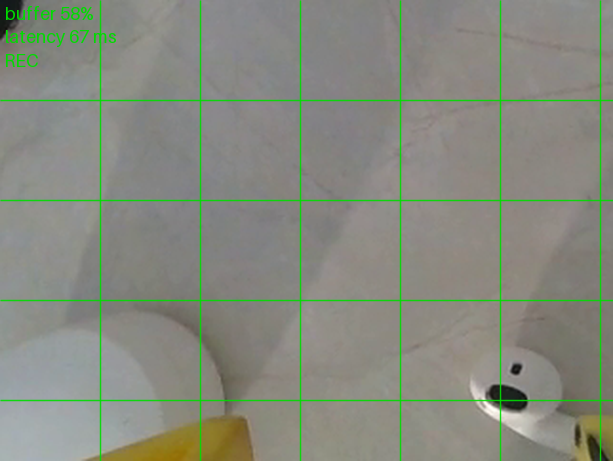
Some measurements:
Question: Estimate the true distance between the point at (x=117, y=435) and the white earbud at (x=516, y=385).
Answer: Roughly 2.9 inches

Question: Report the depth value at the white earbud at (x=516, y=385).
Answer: Roughly 5.2 inches

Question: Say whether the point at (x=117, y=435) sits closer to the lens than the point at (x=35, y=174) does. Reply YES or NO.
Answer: YES

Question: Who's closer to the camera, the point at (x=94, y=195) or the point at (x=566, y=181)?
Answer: The point at (x=566, y=181)

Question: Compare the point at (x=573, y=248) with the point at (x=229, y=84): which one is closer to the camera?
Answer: The point at (x=573, y=248)

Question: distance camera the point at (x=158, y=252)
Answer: Roughly 6.7 inches

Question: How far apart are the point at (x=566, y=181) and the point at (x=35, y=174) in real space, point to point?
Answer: Roughly 4.8 inches

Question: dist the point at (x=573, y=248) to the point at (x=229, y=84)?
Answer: Roughly 3.0 inches

